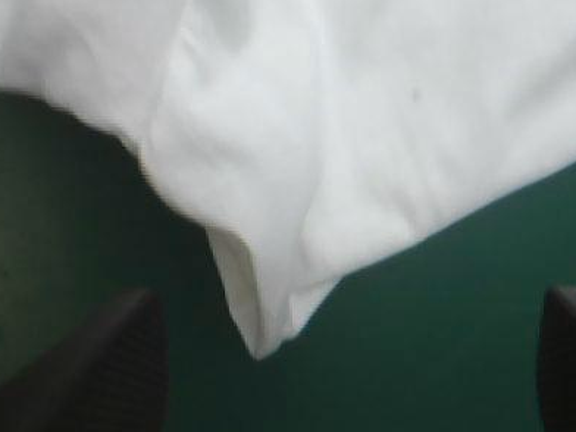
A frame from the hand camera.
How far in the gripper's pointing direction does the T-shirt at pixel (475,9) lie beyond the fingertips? 0.101 meters
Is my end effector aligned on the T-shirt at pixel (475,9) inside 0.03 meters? no
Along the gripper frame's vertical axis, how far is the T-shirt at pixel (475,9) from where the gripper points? up: 0.037 meters
